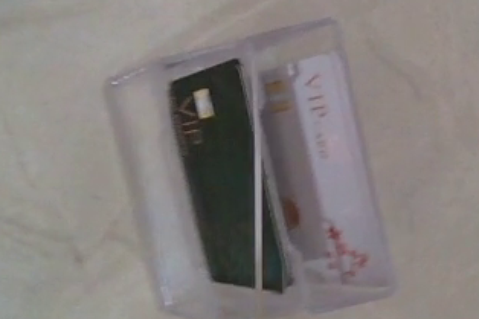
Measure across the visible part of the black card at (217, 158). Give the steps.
Real span ≈ 9.0 cm
Edges: (202, 69), (239, 286)
Span in the image = sqrt((239 - 202)^2 + (286 - 69)^2) = 220 px
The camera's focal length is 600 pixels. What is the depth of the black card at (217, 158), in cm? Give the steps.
Distance from the camera = focal length * real span / span in the image = 600 * 9.0 / 220 = 24.5 cm
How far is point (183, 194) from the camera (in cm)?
26.3
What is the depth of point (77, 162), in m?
0.25
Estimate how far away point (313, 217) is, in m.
0.23
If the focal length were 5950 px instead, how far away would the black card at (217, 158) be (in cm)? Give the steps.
Distance from the camera = focal length * real span / span in the image = 5950 * 9.0 / 220 = 243.4 cm
